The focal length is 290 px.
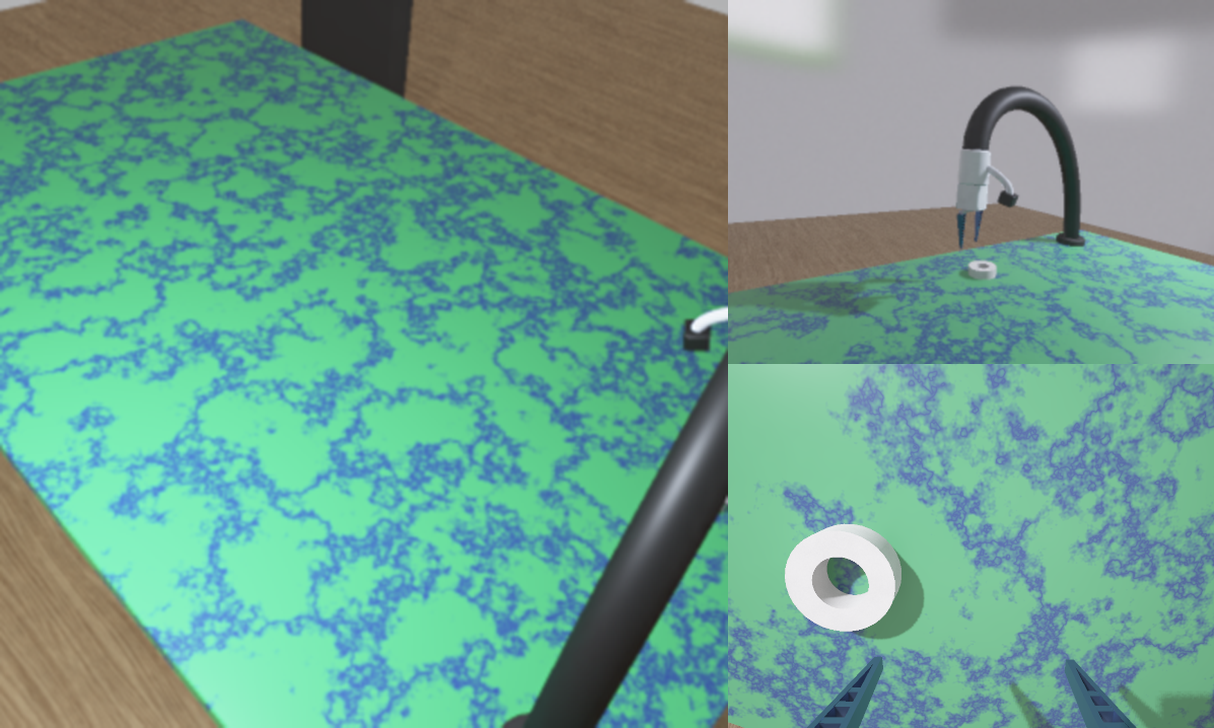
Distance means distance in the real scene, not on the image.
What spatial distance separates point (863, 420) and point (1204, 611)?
0.248 m

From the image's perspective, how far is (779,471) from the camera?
166 mm

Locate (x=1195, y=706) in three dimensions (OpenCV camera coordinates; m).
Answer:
(0.169, 0.121, 0.220)

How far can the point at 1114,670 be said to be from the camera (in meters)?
0.209

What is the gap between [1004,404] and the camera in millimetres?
160

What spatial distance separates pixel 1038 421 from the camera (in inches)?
6.42

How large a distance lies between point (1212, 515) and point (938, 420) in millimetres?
175

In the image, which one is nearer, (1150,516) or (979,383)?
(979,383)

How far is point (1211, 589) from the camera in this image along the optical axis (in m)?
0.194

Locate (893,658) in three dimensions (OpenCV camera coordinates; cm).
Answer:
(-5.4, 7.8, 20.1)

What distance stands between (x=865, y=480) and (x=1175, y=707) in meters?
0.273

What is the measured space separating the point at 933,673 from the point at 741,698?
0.457 ft

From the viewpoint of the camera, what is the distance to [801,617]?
0.191 metres

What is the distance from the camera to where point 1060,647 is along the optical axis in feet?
0.665

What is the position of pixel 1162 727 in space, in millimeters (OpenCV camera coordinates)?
(147, 140, 224)

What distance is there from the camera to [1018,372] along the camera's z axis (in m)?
0.156

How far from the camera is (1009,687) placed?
21.1 centimetres

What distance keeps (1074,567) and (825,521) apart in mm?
157

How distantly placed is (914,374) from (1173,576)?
199mm
